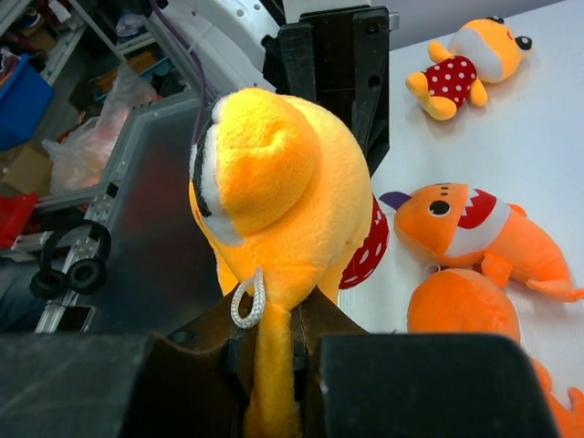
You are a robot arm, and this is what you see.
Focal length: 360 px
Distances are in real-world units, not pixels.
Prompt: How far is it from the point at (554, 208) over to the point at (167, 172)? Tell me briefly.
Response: About 72.9 centimetres.

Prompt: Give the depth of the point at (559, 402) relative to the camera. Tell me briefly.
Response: About 35.8 centimetres.

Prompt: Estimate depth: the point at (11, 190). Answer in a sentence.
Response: The camera is 155.8 centimetres from the point at (11, 190).

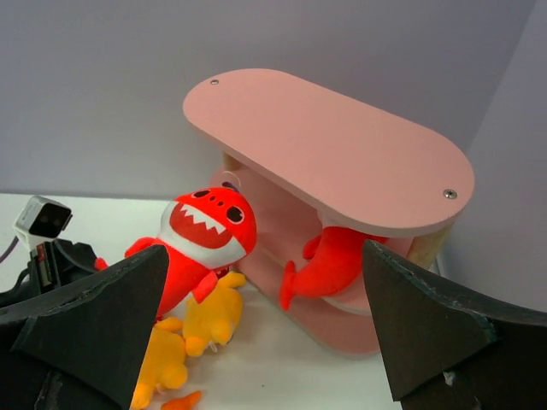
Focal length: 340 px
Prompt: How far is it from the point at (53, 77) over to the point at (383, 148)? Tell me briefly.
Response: About 63.8 centimetres.

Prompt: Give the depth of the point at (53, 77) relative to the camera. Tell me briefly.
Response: About 64.5 centimetres.

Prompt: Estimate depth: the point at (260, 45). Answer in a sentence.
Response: The camera is 56.2 centimetres from the point at (260, 45).

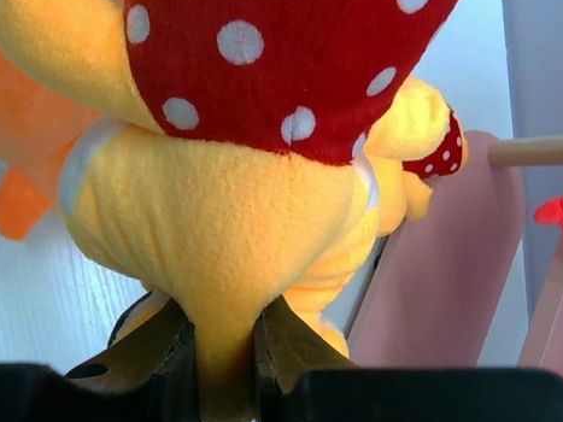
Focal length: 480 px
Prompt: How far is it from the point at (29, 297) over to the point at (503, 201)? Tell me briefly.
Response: About 49.1 centimetres.

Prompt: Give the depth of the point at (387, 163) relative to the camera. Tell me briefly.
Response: About 38.2 centimetres.

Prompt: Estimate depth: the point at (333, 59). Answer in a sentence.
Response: The camera is 8.6 centimetres from the point at (333, 59).

